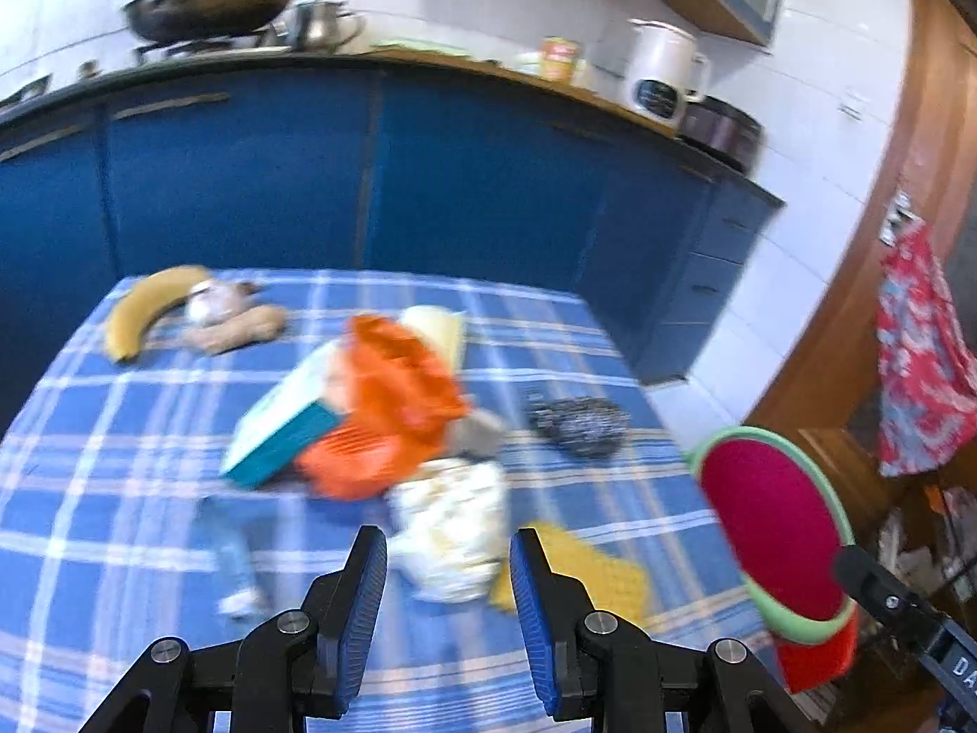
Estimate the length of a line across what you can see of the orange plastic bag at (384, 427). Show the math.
Physical size ≈ 9.0 cm
Endpoints: (357, 499), (419, 339)
Size in the image = sqrt((419 - 357)^2 + (499 - 339)^2) = 172 px
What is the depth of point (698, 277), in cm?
106.4
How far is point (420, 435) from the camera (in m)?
0.22
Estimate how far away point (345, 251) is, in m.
0.62
